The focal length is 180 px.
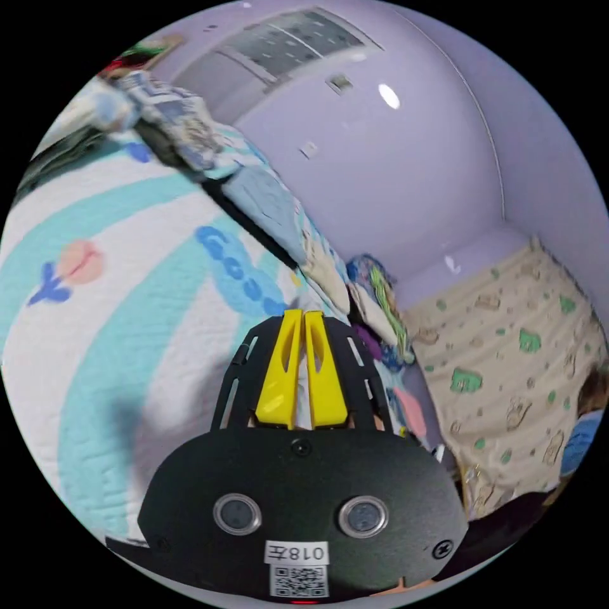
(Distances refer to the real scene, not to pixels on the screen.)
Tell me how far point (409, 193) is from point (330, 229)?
2.792ft

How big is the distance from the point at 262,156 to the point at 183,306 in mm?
1437

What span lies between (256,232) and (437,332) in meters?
1.65

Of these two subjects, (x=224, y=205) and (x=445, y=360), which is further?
(x=445, y=360)

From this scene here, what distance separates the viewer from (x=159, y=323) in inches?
5.99

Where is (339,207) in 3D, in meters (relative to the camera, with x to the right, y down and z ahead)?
(0.286, -0.884, 1.384)

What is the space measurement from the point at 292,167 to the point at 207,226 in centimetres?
127.9

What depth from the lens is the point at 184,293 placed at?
0.649ft

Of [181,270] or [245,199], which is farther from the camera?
[245,199]

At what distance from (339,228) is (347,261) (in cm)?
36.1

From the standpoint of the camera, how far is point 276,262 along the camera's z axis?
0.50 metres

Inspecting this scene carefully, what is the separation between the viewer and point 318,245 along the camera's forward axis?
0.87 m

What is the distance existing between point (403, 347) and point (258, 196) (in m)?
1.30

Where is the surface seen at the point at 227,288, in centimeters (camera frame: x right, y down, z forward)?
(-13.2, -3.5, 27.9)

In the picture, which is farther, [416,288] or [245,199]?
[416,288]

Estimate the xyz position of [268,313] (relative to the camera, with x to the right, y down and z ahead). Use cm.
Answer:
(-7.7, 0.7, 35.5)

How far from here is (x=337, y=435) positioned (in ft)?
0.16

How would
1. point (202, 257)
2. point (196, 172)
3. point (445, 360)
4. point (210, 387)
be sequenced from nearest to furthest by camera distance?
point (210, 387)
point (202, 257)
point (196, 172)
point (445, 360)

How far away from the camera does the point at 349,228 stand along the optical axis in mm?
1520

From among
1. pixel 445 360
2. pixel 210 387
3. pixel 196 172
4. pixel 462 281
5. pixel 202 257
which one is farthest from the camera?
pixel 462 281

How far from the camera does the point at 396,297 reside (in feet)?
6.11

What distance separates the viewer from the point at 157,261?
0.572 feet

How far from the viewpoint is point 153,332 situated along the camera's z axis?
0.466 feet
